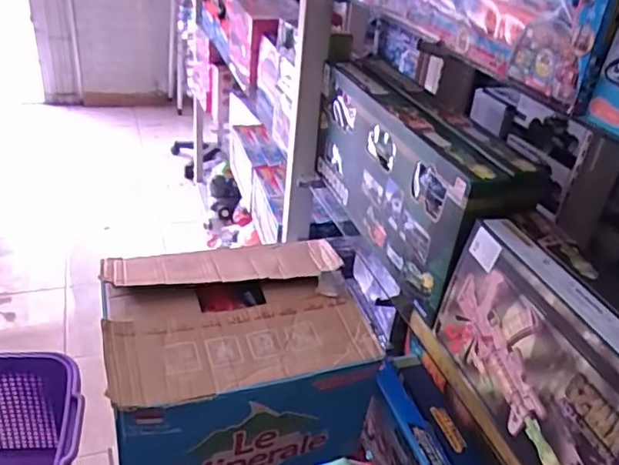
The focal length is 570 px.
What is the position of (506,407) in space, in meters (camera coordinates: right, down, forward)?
(0.238, 0.212, 0.688)

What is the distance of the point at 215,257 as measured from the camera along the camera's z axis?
3.158 ft

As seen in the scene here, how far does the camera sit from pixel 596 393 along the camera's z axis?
56.3 centimetres

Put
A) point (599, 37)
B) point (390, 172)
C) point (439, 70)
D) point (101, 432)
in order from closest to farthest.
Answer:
point (599, 37) → point (390, 172) → point (439, 70) → point (101, 432)

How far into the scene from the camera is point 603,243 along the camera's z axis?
3.036ft

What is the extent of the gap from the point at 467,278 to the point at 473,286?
16 mm

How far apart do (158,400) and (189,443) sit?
0.103m

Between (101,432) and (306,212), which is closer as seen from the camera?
(306,212)

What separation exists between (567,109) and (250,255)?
60.9 cm

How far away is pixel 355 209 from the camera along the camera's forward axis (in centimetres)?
110.8

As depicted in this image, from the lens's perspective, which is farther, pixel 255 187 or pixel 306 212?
pixel 255 187

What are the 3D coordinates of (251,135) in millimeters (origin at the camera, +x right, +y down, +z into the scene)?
(-170, -285, 1665)

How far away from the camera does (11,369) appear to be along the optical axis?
2.802ft

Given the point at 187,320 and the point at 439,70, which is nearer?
the point at 187,320

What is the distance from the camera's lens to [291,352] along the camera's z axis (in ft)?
2.727

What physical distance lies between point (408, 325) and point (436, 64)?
0.538 metres

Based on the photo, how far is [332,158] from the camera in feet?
3.780

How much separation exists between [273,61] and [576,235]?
894 mm

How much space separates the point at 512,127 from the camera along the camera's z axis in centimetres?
109.1

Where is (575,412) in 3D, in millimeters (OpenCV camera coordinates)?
(274, 185, 586)

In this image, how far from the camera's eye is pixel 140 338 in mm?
798

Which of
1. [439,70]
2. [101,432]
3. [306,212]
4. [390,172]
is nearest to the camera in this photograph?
[390,172]

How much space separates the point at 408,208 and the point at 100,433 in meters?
1.174
